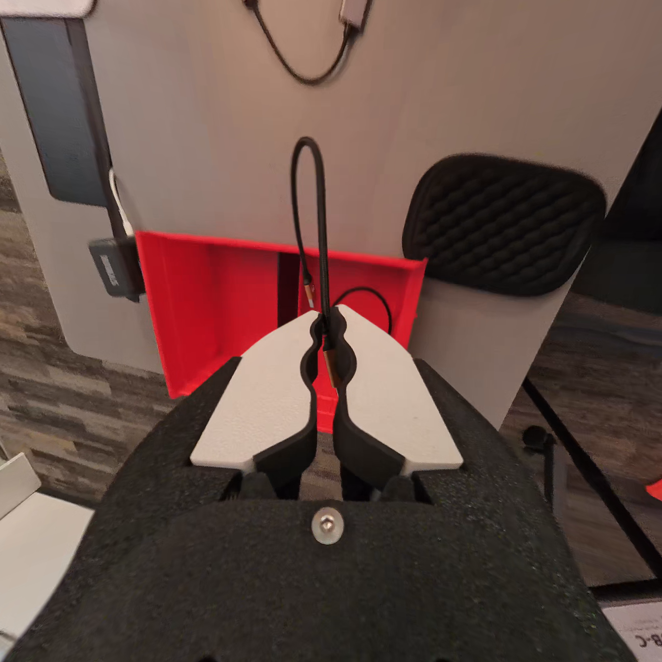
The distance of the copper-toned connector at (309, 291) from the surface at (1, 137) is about 474 mm.
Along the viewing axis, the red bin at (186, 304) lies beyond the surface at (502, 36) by 116 mm.
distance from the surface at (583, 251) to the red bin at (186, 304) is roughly 453 mm
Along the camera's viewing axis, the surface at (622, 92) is 243 mm out.
